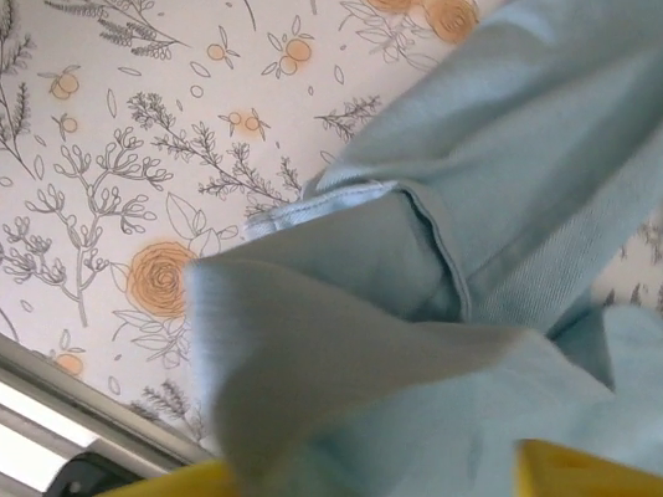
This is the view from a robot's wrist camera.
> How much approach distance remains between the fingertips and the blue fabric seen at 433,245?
14.8cm.
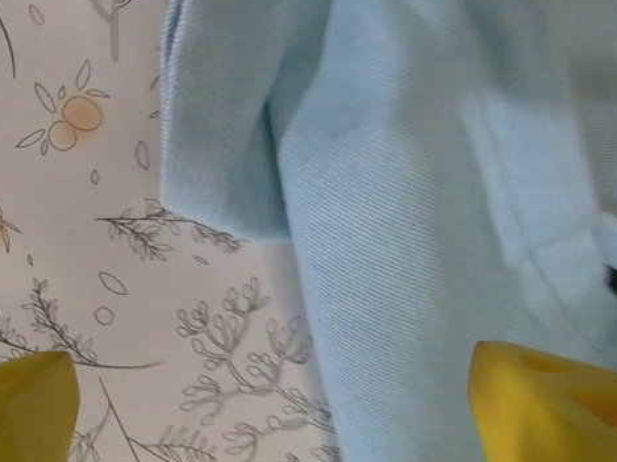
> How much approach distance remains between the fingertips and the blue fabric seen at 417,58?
8.8cm.
